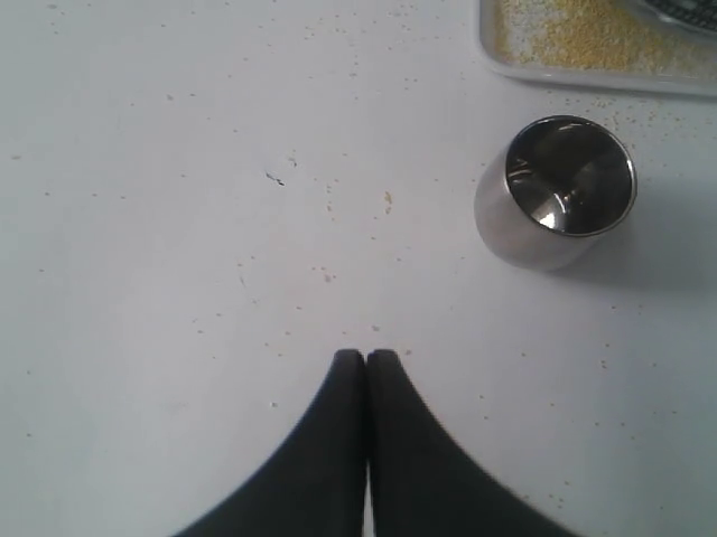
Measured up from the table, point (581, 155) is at 5.5 centimeters.
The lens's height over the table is 32.1 centimeters.
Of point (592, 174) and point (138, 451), point (592, 174) is higher.
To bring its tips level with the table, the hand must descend 19.7 centimeters.
